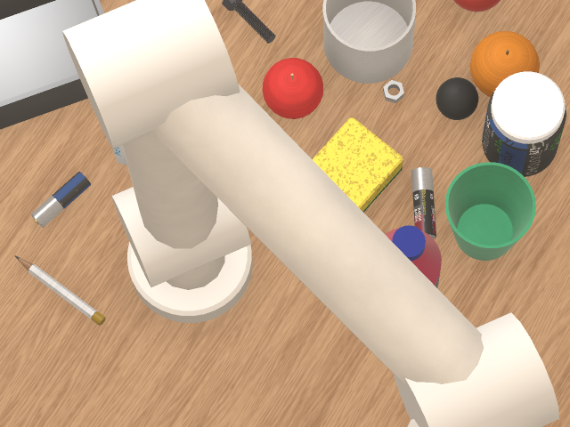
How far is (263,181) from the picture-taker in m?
1.61

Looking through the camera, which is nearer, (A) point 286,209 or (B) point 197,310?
(A) point 286,209

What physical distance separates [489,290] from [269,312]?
21.8cm

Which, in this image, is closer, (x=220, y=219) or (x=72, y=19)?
(x=220, y=219)

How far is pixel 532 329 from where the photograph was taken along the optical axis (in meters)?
2.15

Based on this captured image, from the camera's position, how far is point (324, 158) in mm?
2172

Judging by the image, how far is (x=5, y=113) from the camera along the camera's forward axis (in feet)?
7.18

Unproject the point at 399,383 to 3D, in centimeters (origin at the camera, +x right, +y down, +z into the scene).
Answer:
(9.1, 13.5, 173.5)

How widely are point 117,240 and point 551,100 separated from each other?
1.483ft

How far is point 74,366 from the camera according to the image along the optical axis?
2146 millimetres

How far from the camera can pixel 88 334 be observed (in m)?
2.16

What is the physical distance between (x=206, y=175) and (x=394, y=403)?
0.58m

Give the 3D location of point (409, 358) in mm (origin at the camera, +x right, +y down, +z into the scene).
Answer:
(95, 110, 1670)

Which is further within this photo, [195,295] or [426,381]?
[195,295]

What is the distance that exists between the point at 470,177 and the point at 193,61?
24.24 inches

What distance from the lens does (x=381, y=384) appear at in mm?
2134

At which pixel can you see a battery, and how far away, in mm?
[61, 199], 2180 mm

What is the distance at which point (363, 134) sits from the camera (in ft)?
7.15
